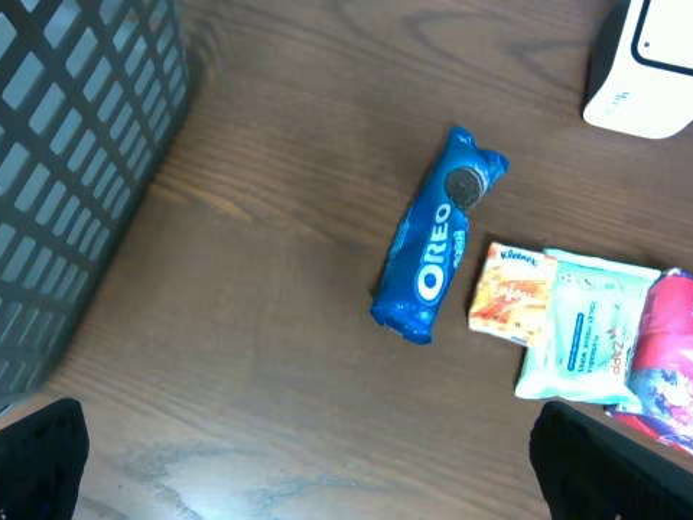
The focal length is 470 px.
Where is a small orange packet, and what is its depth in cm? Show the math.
Location: (506, 291)
Edge pixels: (503, 336), (523, 251)
Size in the image = √((523 - 503)² + (336 - 251)²) = 87 px
True size ≈ 7.1 cm
Depth = focal length · true size / size in the image = 470 · 7.1 / 87 = 38.4 cm
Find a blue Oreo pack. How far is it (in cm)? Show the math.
Location: (433, 239)
Edge pixels: (402, 219), (466, 247)
Size in the image = √((466 - 402)² + (247 - 219)²) = 70 px
True size ≈ 5.9 cm
Depth = focal length · true size / size in the image = 470 · 5.9 / 70 = 39.6 cm
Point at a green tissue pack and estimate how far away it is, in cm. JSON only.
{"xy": [578, 325], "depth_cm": 35.5}
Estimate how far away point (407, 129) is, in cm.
44.3
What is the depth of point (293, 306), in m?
0.398
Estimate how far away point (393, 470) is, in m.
0.365
